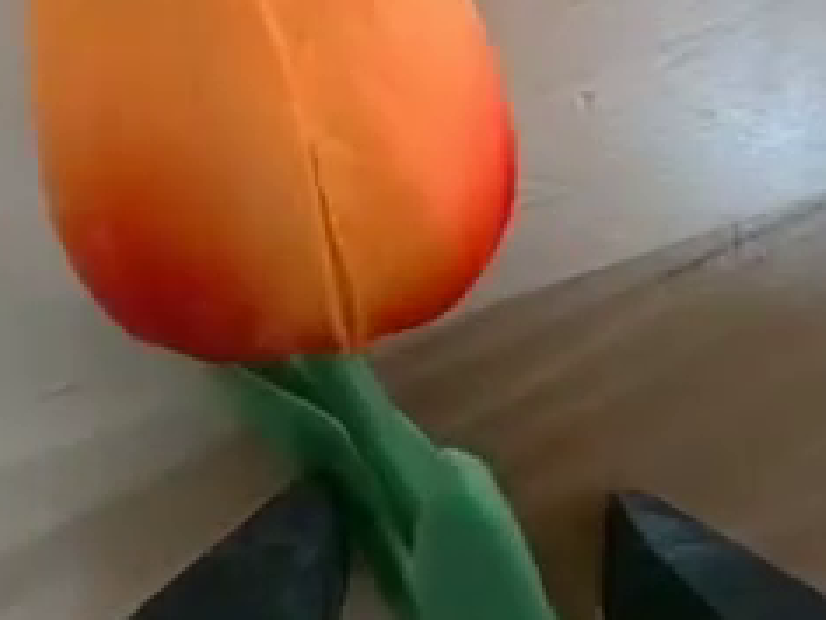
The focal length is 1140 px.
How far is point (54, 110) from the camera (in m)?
0.081
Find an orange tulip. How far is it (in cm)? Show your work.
Location: (271, 96)
Opposite edges: (32, 59), (474, 9)
Apparent size = √((474 - 32)² + (59 - 9)²) = 445 px
True size ≈ 3.2 cm
Distance from the camera = focal length × true size / apparent size = 1140 × 3.2 / 445 = 8.2 cm
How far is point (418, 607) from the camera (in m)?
0.094
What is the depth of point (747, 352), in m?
0.092
